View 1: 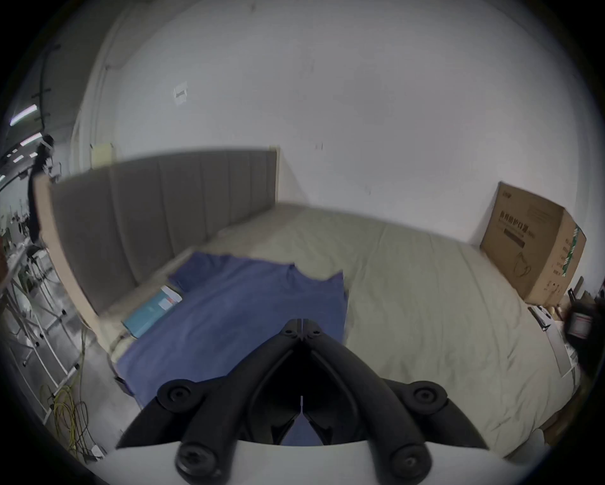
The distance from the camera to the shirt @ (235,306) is 0.370 meters.
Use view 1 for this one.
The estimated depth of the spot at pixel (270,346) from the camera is 0.079 meters.
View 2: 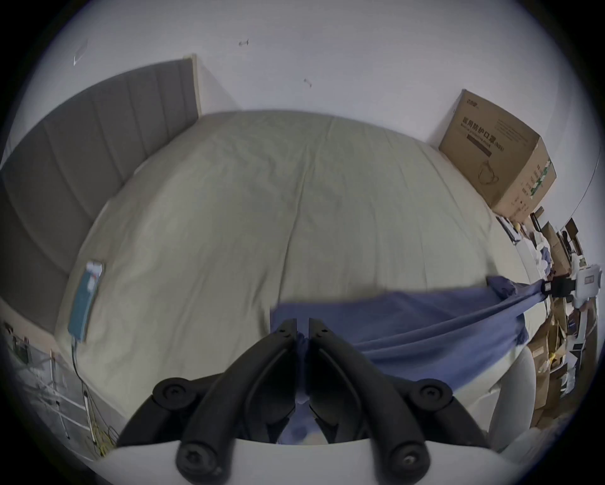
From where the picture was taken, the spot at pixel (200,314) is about 0.191 meters away.
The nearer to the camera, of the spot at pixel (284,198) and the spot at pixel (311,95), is the spot at pixel (284,198).
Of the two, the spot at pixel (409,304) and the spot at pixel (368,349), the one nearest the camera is the spot at pixel (368,349).
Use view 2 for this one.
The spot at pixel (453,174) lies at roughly 0.617 meters from the camera.
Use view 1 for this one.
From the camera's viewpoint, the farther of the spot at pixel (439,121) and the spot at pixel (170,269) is the spot at pixel (439,121).
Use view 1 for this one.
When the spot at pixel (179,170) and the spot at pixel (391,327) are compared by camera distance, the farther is the spot at pixel (179,170).
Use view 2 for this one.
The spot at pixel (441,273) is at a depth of 0.276 meters.
